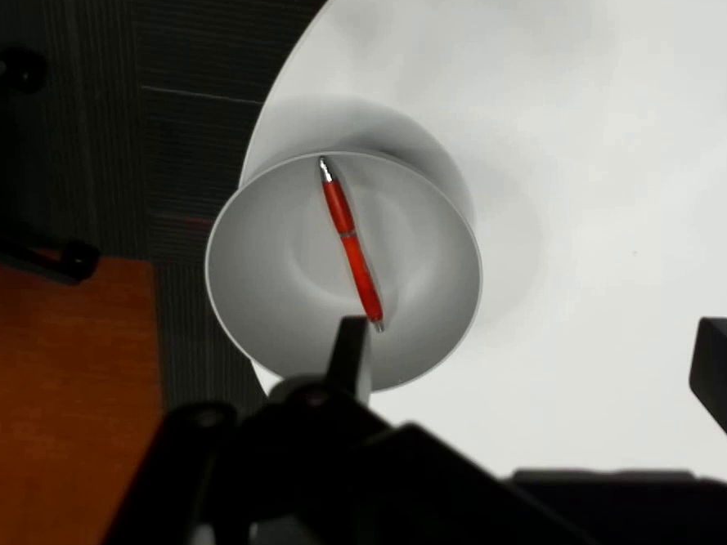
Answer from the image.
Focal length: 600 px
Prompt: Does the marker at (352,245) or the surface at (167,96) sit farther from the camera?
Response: The surface at (167,96)

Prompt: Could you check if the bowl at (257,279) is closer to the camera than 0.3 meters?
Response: No

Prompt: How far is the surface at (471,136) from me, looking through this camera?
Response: 0.391 meters

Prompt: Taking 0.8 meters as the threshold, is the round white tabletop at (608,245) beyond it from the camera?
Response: No

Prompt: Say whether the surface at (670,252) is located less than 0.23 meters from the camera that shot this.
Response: No

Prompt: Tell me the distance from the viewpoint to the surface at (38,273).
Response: 1.173 meters

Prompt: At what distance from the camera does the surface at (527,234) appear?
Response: 0.421 meters

